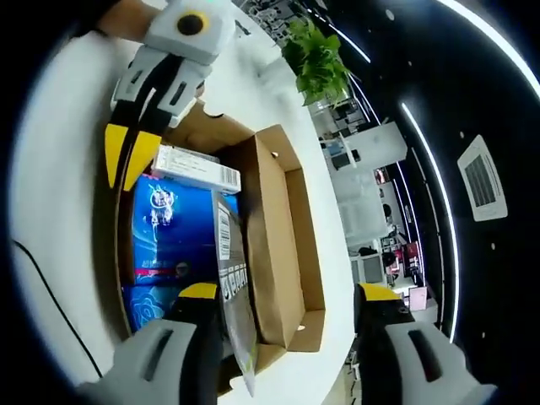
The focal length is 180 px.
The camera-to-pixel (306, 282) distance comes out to 310 millimetres.
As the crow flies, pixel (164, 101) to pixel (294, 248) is 290 millimetres.
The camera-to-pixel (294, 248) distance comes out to 312 millimetres.
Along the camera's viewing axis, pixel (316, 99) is 552 millimetres out.
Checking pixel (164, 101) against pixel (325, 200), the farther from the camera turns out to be pixel (325, 200).
